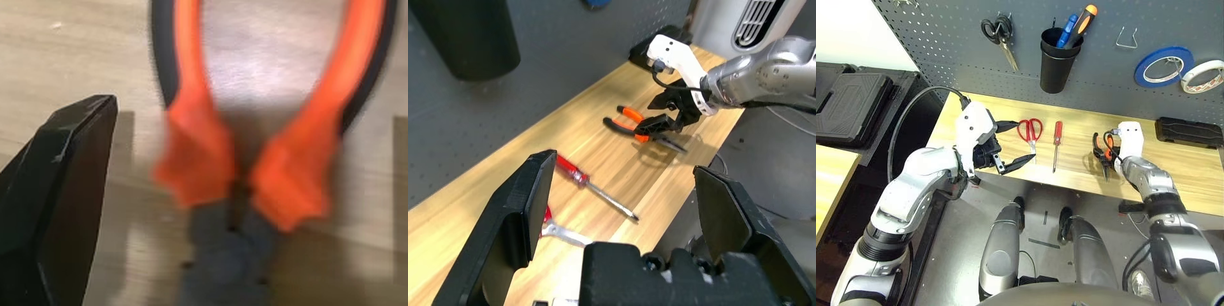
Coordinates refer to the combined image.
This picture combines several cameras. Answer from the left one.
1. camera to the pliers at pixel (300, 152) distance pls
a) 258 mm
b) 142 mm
b)
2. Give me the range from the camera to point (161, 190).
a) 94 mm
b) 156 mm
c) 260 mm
b)
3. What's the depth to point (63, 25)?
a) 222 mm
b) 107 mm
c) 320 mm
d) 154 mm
d)
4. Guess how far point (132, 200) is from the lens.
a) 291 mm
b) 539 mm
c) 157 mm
c)
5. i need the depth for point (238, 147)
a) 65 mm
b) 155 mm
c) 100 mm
b)
